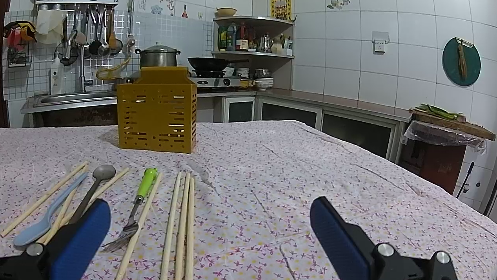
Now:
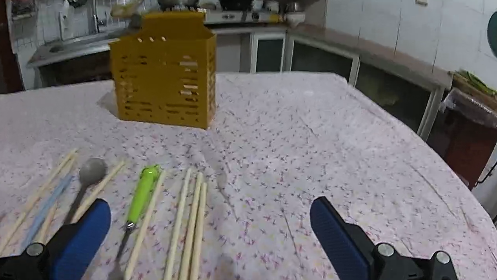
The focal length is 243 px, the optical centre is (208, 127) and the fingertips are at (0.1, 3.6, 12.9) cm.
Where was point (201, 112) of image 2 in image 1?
[186, 140]
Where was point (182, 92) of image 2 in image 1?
[171, 125]
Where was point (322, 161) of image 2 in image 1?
[281, 166]
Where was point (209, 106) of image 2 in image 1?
[192, 137]
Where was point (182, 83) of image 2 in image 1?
[172, 117]
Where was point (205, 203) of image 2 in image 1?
[194, 188]
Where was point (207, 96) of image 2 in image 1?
[190, 128]
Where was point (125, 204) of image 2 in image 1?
[133, 190]
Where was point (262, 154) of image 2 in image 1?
[234, 164]
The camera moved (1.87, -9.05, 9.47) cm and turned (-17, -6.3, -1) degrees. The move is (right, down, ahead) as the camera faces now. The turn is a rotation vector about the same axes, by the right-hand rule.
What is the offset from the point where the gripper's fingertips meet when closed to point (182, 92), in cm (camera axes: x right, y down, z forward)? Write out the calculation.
Match in image 1: (171, 125)
Lens distortion: small
Corrected for the turn = (171, 125) rotated by (17, 6.3, 1) degrees = (198, 50)
Shift in y = 50 − 92 = -42 px
Pixels from centre = 50 − 127 = -77 px
Depth = (focal length × move down − pixels from centre × move ahead) / shift = (243 × (-9.05) − (-77) × 9.47) / (-42) = (-2199.15 − (-729.19)) / (-42) = -1469.96 / (-42) = 35.0 cm
Right of the camera ≈ -3.9 cm
Down from the camera ≈ -5.2 cm
Offset = (right, down, depth) − fingertips = (-3.9, -5.2, 35.0) − (0.1, 3.6, 12.9) = (-4.0, -8.8, 22.1) cm
Would the fingertips close on that exact spot? no
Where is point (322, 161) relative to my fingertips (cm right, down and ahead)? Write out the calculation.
Match in image 1: (281, 166)
Lens distortion: large, but it mostly cancels out here
Corrected for the turn = (281, 166) rotated by (17, 6.3, 1) degrees = (311, 95)
Shift in y = 95 − 161 = -66 px
Pixels from centre = 95 − 127 = -32 px
Depth = (focal length × move down − pixels from centre × move ahead) / shift = (243 × (-9.05) − (-32) × 9.47) / (-66) = (-2199.15 − (-303.04)) / (-66) = -1896.11 / (-66) = 28.7 cm
Right of the camera ≈ 14.6 cm
Down from the camera ≈ 4.4 cm
Offset = (right, down, depth) − fingertips = (14.6, 4.4, 28.7) − (0.1, 3.6, 12.9) = (14.5, 0.8, 15.8) cm
Would the fingertips close on that exact spot? no
